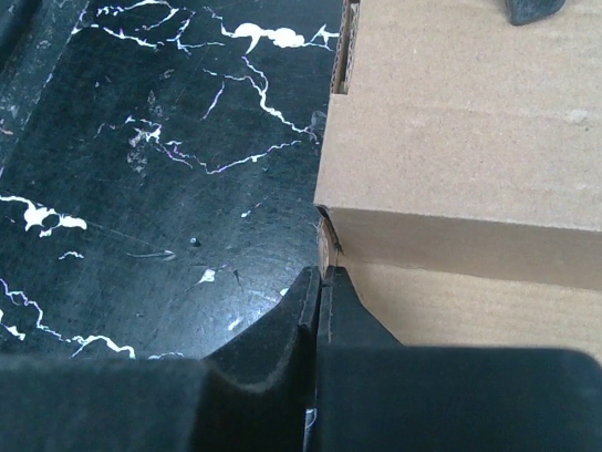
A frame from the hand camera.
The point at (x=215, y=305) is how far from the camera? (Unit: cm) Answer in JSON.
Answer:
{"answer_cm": 17.1}
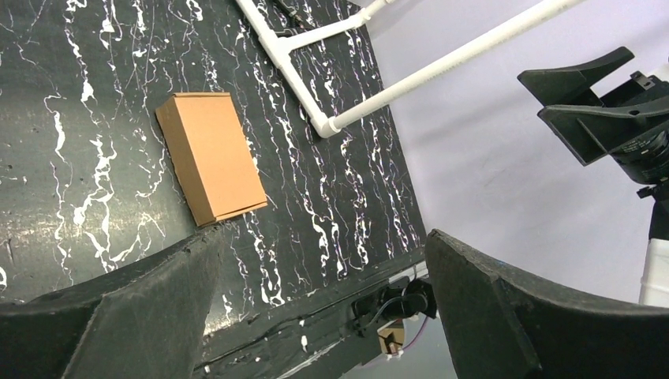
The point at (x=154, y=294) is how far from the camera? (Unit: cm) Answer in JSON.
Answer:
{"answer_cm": 9.0}
